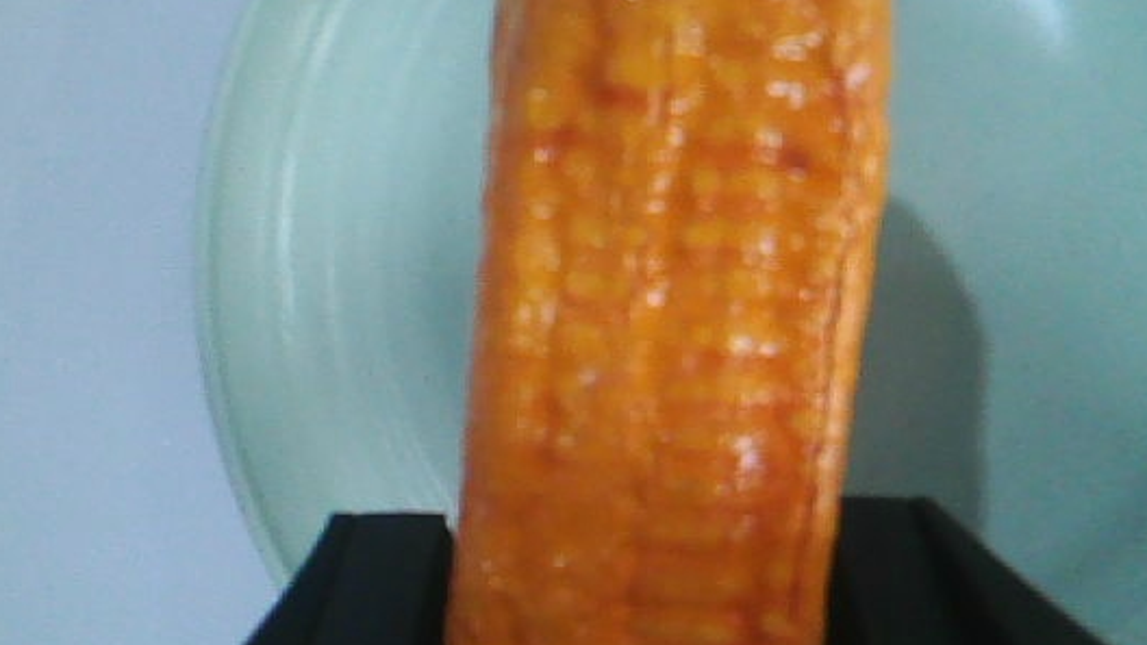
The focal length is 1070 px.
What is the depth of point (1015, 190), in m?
0.160
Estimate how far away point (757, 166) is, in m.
0.087
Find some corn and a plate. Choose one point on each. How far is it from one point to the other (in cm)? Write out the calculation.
Corn: at (667, 348), depth ≈ 8.8 cm
Plate: at (1048, 237), depth ≈ 15.8 cm
Gap in the image plane ≈ 6.1 cm
Depth gap = 15.8 - 8.8 = 7.0 cm
Total distance = √(gap in the image plane² + depth gap²) = √(6.1² + 7.0²) = 9.3 cm
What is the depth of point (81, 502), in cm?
22.3
